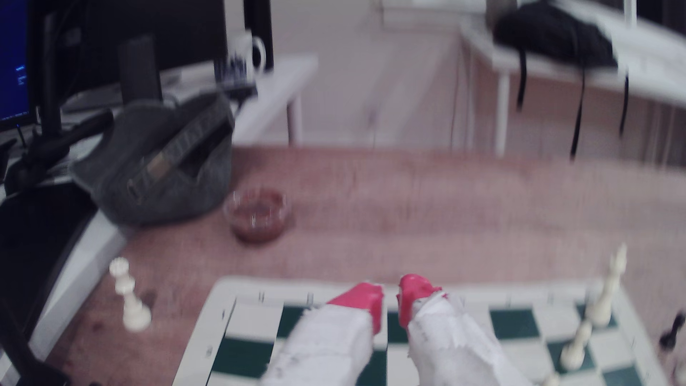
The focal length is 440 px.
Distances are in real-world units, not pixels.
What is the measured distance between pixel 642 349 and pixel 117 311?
1.296 ft

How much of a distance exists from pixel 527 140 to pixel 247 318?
1.692 meters

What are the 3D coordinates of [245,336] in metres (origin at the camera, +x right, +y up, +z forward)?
(-0.076, -0.089, 0.273)

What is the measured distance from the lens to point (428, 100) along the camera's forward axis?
1.799m

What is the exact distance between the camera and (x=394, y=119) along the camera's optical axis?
185.8cm

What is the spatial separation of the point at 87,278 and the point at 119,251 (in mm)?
53

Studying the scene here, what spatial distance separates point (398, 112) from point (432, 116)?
0.483 ft

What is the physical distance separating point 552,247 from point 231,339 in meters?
0.266

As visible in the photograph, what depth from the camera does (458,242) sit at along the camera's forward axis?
35.8 centimetres

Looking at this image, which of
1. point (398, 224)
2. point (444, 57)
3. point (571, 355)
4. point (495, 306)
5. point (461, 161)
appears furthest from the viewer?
point (444, 57)

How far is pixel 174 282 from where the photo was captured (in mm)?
317

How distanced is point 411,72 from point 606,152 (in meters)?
0.978

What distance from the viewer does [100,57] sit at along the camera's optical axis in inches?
24.56

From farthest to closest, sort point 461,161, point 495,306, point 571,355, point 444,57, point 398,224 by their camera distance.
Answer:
point 444,57, point 461,161, point 398,224, point 495,306, point 571,355

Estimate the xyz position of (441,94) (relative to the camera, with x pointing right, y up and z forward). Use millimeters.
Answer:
(341, 453, 1778)

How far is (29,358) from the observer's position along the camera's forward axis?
8.12 inches

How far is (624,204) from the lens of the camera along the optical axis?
1.315ft

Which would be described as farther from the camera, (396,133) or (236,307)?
(396,133)

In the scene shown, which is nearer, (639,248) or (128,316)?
(128,316)

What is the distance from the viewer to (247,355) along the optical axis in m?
0.258

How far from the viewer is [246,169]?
18.91 inches

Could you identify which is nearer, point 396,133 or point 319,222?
point 319,222

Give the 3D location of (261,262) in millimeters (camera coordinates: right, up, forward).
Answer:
(-78, -48, 341)
